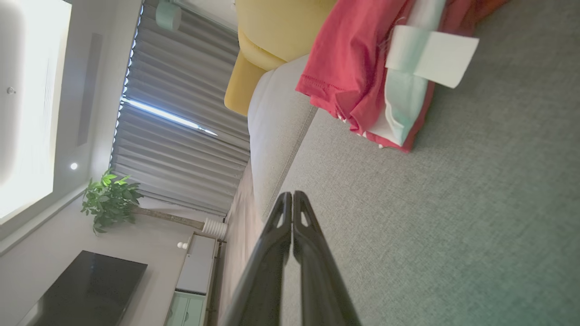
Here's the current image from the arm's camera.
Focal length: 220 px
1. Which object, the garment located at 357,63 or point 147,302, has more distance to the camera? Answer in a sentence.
Checking the garment located at 357,63 against point 147,302, the farther from the camera turns out to be point 147,302.
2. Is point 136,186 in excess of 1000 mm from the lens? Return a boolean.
true
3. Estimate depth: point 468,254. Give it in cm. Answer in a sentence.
Point 468,254 sits 11.0 cm from the camera.
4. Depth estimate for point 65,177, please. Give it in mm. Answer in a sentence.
Point 65,177 is at a depth of 2955 mm.
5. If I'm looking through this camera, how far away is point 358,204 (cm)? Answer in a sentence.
The range from the camera to point 358,204 is 19.4 cm.
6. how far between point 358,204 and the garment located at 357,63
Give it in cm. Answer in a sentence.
Point 358,204 and the garment located at 357,63 are 11.1 cm apart.
